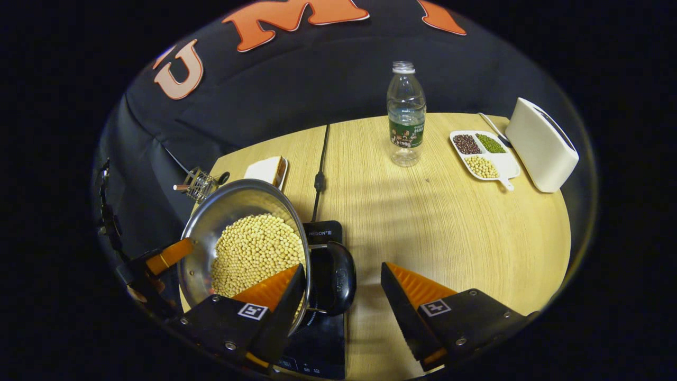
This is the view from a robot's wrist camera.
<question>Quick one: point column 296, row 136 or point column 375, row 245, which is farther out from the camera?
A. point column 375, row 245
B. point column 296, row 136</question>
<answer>B</answer>
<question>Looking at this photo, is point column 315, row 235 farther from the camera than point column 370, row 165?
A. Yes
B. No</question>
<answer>B</answer>
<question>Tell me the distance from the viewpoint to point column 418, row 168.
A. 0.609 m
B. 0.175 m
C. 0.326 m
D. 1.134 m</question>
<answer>C</answer>
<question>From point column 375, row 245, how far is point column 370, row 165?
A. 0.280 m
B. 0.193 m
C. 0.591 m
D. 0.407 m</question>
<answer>B</answer>
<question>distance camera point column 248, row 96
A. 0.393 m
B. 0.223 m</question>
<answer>A</answer>
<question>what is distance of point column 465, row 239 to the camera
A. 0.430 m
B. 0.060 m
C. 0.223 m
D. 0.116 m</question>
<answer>C</answer>
